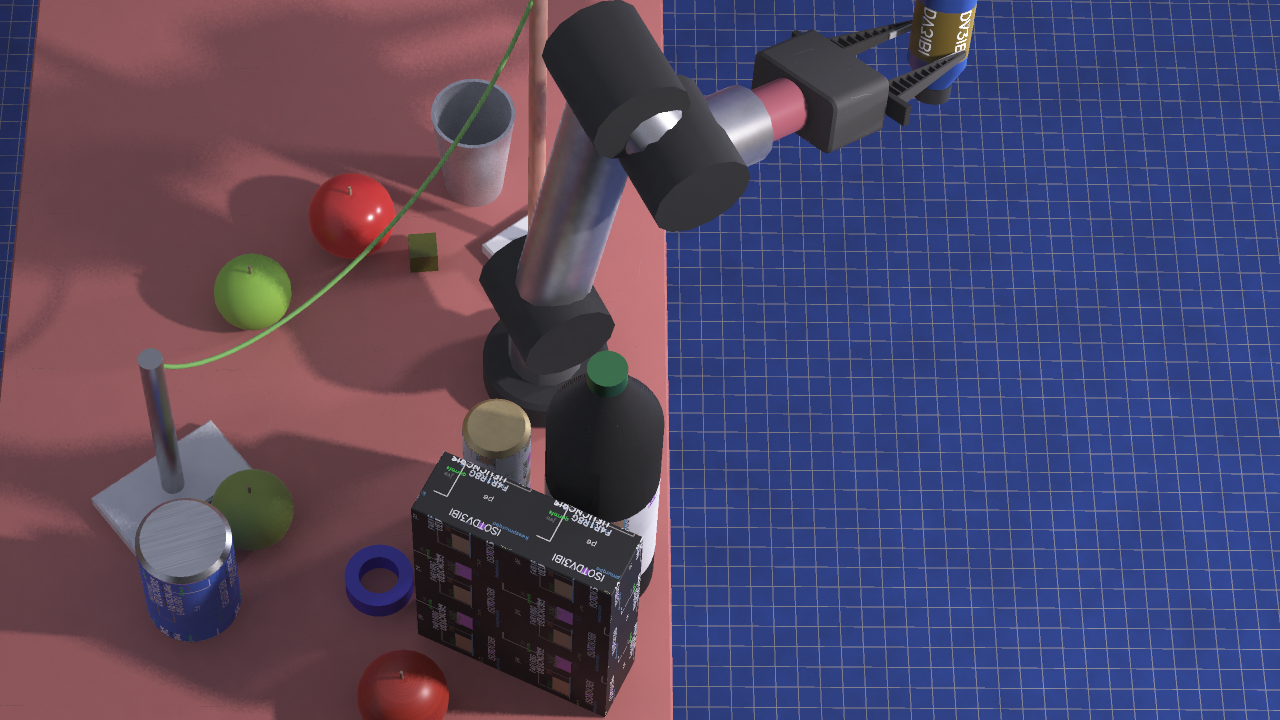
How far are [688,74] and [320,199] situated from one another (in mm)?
1102

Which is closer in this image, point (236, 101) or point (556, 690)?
point (556, 690)

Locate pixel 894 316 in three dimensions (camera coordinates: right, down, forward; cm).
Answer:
(27.7, -4.7, 369.1)

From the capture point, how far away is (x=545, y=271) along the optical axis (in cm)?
261.9

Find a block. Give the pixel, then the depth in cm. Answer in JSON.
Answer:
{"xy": [423, 252], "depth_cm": 282.6}

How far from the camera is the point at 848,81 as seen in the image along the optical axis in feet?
8.35

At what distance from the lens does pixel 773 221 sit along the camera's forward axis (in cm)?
374.8

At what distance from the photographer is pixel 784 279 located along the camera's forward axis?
371.0 centimetres

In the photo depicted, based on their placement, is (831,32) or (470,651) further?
(831,32)

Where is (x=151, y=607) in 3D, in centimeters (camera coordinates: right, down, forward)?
(-38.0, 19.2, 263.8)

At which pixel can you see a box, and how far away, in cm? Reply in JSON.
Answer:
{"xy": [526, 583], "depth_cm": 250.7}

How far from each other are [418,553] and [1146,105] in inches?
61.11

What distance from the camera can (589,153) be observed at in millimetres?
2499

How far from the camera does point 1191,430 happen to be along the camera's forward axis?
3630mm

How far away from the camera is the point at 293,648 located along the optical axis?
2.67m

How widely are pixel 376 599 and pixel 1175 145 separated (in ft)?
4.82

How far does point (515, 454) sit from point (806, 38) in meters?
0.39

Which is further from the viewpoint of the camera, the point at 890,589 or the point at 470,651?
the point at 890,589

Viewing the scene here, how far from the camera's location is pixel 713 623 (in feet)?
11.47
